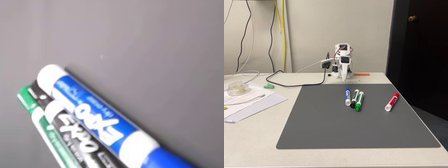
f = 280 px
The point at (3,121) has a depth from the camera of 12.3 inches.
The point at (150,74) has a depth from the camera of 4.9 inches.
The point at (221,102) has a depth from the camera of 4.0 inches.
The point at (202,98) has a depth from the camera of 4.2 inches.
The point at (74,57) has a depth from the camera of 6.7 inches.
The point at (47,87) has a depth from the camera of 6.3 inches.
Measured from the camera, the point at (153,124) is 5.1 inches away.
